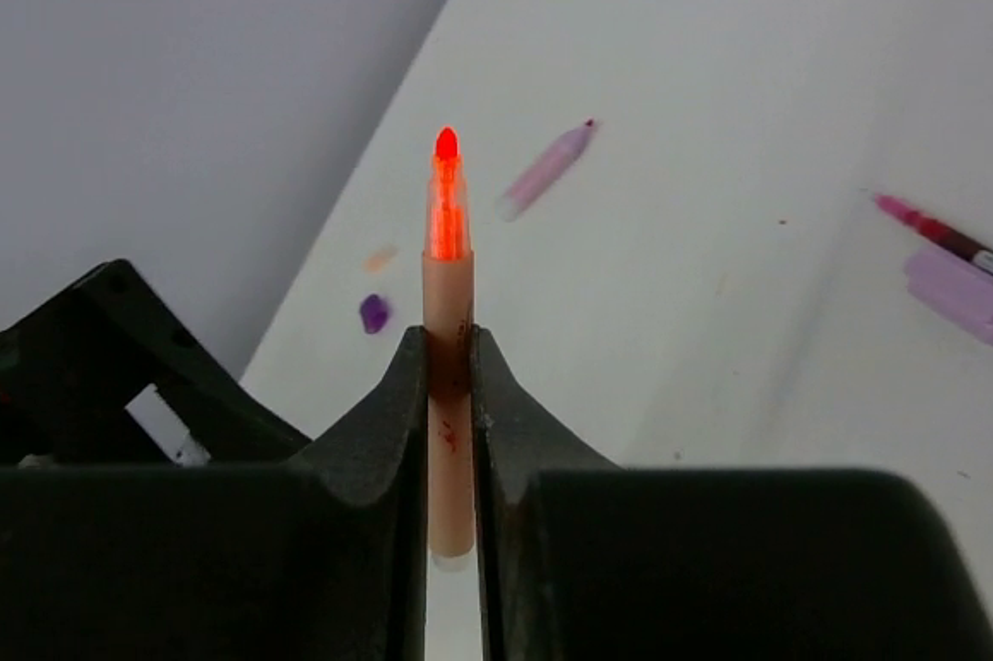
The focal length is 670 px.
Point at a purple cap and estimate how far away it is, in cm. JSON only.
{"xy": [961, 291], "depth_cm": 27.0}
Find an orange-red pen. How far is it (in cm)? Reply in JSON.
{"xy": [447, 259], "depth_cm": 13.5}
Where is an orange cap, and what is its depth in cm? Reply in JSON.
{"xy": [447, 206], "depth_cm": 13.3}
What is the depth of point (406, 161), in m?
0.712
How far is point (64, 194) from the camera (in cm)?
69.1
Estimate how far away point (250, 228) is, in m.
0.804
